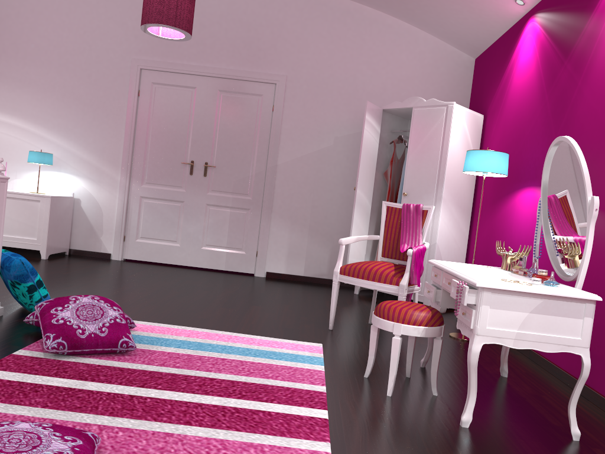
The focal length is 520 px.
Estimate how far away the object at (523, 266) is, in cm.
252.7
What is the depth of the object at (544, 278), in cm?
230.8
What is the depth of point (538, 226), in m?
2.667
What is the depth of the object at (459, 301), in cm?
216.1
